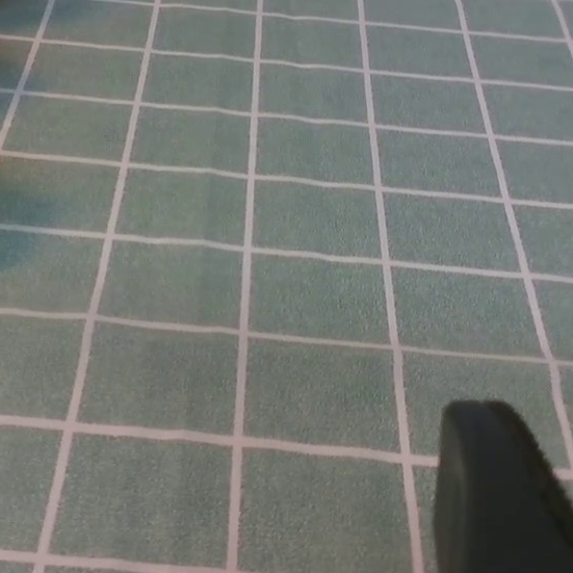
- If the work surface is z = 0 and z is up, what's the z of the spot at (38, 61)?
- It's 0.0 centimetres up.
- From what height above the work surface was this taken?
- The camera is at 22.2 centimetres.
